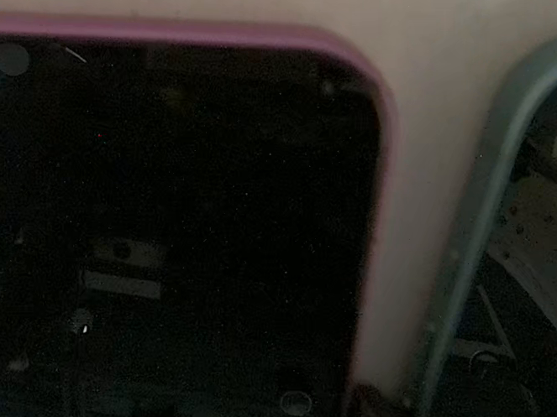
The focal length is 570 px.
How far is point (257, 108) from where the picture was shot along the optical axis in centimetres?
7.4

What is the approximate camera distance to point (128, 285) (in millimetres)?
85

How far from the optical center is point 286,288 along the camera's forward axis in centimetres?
8.8

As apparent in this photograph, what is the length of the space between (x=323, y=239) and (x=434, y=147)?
0.068 ft

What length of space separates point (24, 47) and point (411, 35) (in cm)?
5.2

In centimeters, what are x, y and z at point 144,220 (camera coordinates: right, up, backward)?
(-1.9, -0.2, -8.0)

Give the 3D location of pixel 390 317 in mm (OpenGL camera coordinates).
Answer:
(16, -15, -102)

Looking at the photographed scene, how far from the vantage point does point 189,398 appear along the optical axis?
3.77 inches

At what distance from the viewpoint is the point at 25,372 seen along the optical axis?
0.091 m

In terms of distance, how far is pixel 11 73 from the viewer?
6.8 centimetres

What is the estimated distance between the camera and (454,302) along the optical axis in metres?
0.097

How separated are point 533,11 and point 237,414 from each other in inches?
2.73

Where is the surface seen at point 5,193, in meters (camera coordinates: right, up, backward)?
(-0.039, 0.002, -0.076)

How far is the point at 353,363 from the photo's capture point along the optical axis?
0.096 meters

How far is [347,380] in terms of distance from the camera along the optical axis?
0.097 metres

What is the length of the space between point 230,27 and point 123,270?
1.45 inches

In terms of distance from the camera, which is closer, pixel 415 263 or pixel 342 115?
pixel 342 115
